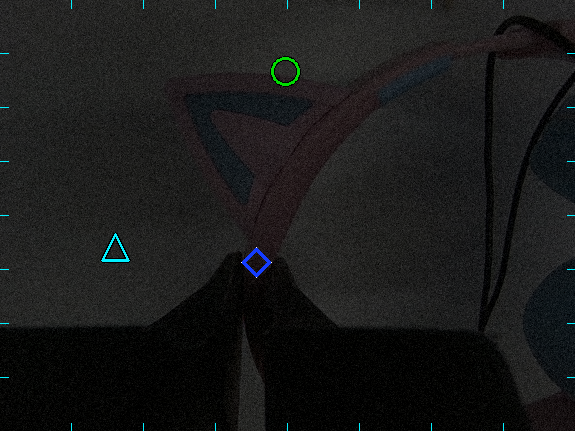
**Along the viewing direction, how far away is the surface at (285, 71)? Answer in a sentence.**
From the lens, the surface at (285, 71) is about 8.2 inches away.

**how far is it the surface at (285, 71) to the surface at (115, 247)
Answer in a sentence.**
The surface at (285, 71) and the surface at (115, 247) sit about 5.6 inches from each other.

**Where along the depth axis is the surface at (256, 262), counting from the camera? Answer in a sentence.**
The surface at (256, 262) is at a depth of 4.8 inches.

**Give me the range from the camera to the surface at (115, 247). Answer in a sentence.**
In this image, the depth of the surface at (115, 247) is roughly 8.8 inches.

